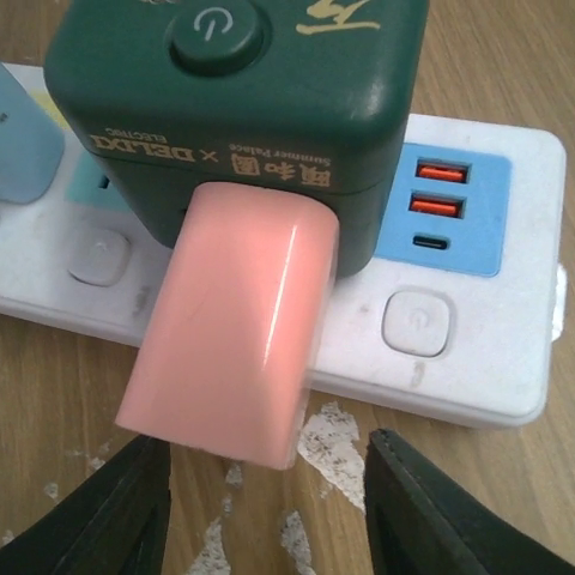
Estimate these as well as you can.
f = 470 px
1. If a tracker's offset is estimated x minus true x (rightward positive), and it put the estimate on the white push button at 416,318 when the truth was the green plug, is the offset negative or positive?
Positive
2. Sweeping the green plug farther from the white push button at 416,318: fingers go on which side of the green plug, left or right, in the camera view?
Right
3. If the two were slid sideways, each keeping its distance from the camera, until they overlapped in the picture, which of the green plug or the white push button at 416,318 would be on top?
The green plug
